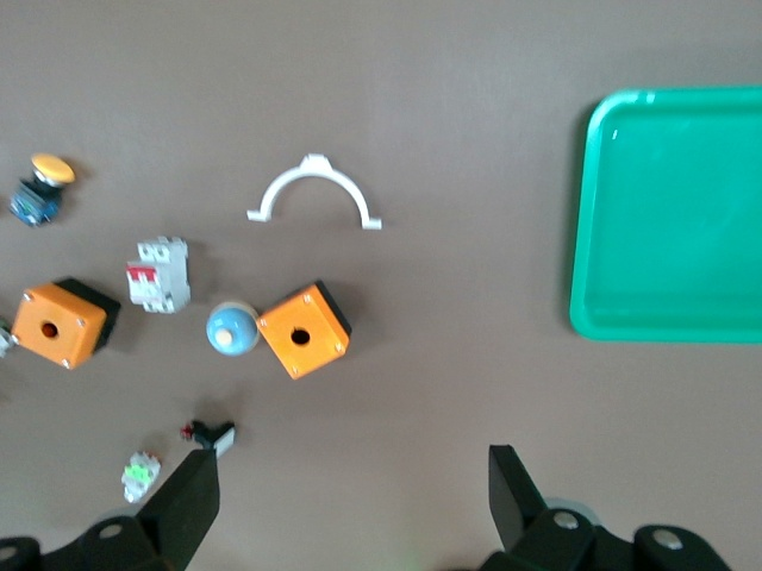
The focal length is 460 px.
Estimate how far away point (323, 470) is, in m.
0.629
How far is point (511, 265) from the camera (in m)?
0.530
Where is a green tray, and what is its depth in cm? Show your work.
Position in the image: (679, 214)
Edges: (665, 88), (665, 342)
Size in the image = 342 - 88 = 254 px
Physical size ≈ 26.7 cm
Distance from the camera = focal length × physical size / size in the image = 460 × 26.7 / 254 = 48.4 cm
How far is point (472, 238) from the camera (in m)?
0.525
